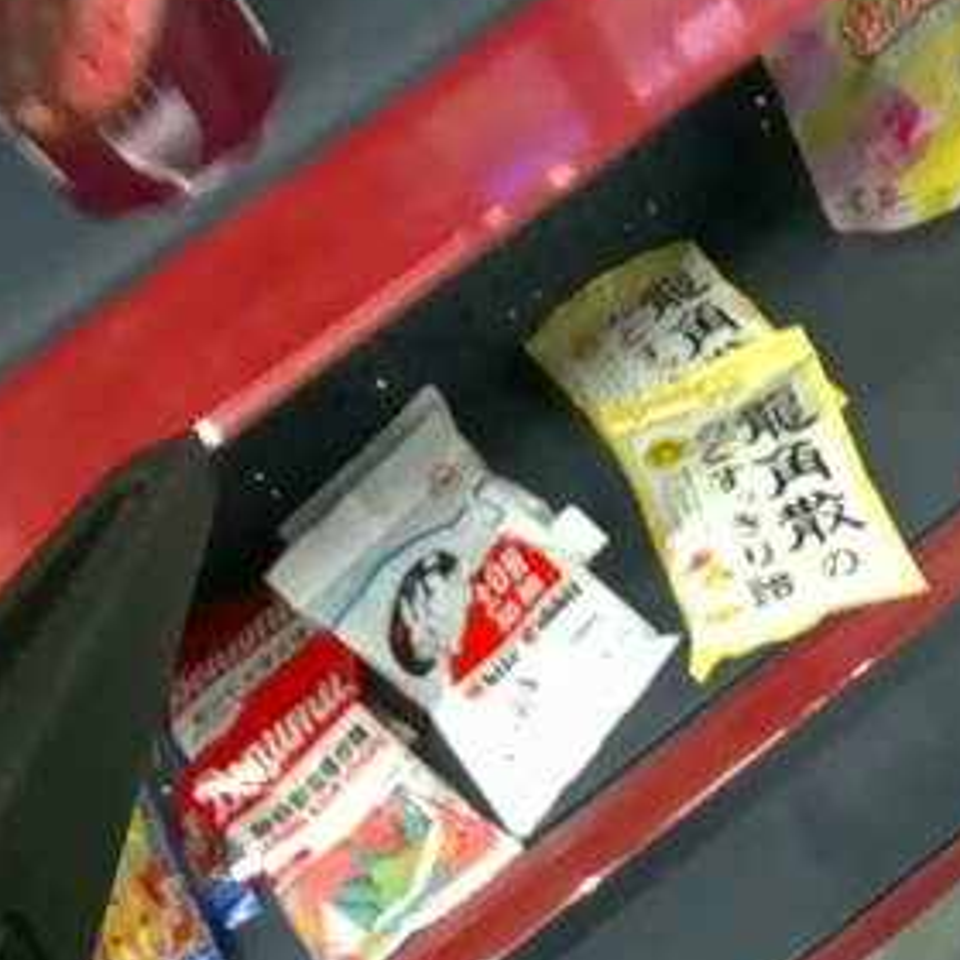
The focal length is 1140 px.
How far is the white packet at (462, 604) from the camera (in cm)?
67.6
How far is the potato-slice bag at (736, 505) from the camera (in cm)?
63.7
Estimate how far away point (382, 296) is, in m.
0.29
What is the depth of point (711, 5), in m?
0.29
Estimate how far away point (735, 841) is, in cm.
96.7
